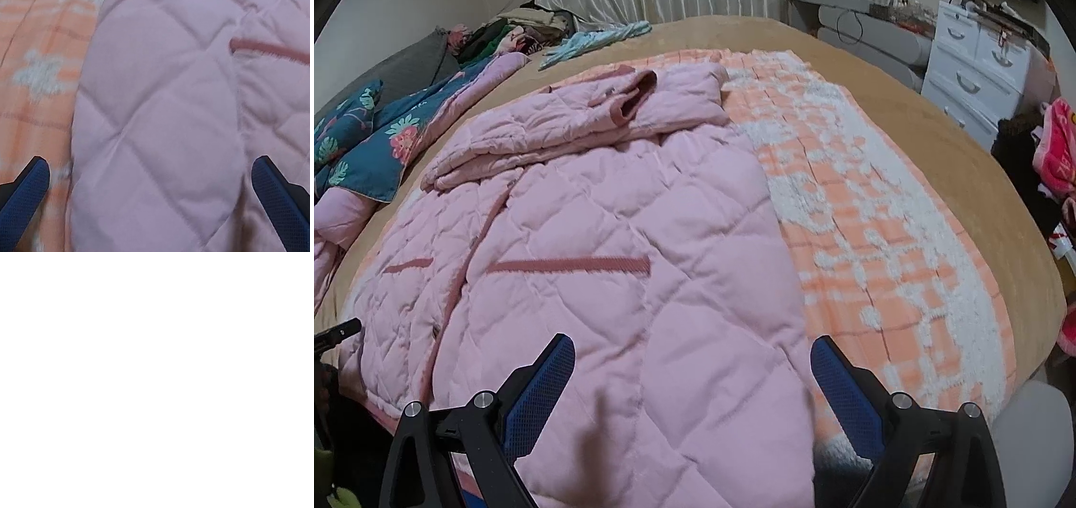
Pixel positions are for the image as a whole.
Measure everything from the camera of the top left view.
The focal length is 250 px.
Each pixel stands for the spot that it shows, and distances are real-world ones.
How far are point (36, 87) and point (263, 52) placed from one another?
0.15 metres

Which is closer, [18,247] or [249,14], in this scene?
[18,247]

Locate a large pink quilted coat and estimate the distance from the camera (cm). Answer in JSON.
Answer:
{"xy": [189, 85], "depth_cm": 12.7}

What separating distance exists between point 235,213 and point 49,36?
0.551 ft

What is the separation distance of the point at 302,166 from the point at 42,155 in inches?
5.79

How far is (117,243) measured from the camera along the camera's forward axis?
0.308 feet

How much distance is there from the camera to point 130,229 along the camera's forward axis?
0.10 meters

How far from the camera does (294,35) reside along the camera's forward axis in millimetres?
170

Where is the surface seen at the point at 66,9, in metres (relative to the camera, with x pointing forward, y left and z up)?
(0.180, 0.074, 0.095)

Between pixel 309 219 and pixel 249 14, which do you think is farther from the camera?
pixel 249 14

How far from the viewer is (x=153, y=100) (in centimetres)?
12.0

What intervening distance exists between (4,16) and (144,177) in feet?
0.60

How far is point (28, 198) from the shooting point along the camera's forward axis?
0.09 m

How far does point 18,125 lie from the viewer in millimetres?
128

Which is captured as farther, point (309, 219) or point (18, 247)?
point (18, 247)

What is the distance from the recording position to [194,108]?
12.3cm

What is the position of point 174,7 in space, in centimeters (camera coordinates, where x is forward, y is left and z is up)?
(15.1, -1.3, 7.9)

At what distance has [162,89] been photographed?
0.12 metres
